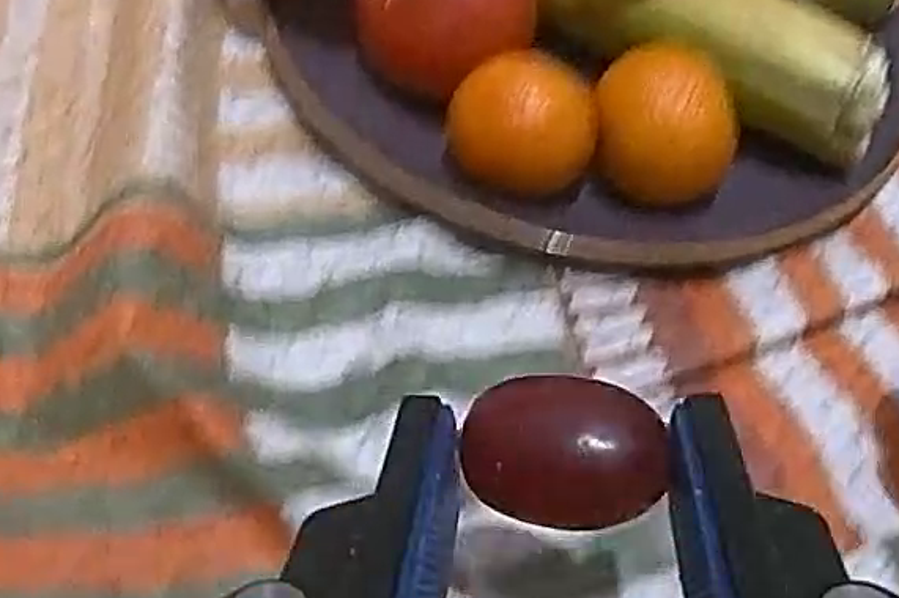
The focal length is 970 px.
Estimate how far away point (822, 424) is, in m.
0.203
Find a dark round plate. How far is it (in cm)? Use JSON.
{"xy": [378, 134], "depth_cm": 22.9}
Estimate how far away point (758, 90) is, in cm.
24.0
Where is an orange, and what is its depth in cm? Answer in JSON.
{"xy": [518, 120], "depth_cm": 21.8}
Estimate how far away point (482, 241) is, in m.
0.224
